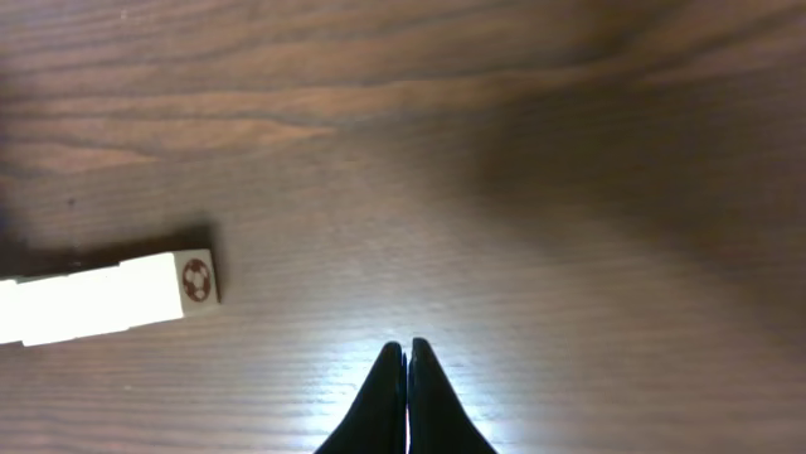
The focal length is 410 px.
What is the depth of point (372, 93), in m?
0.203
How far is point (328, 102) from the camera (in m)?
0.206
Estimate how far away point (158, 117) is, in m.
0.223
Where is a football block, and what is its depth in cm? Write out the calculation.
Location: (158, 289)
Endpoints: (101, 269), (112, 332)
Size in the image = √((112 - 101)² + (332 - 269)²) = 64 px
Real size ≈ 3.1 cm
Depth = focal length · real size / size in the image = 410 · 3.1 / 64 = 19.9 cm
